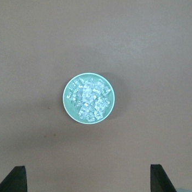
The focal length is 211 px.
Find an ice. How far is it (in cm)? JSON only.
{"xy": [89, 97], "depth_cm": 56.2}
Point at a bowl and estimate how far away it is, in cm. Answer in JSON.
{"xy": [66, 106], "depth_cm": 55.8}
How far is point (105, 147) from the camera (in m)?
0.62
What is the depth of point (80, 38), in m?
0.58
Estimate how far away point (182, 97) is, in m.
0.60
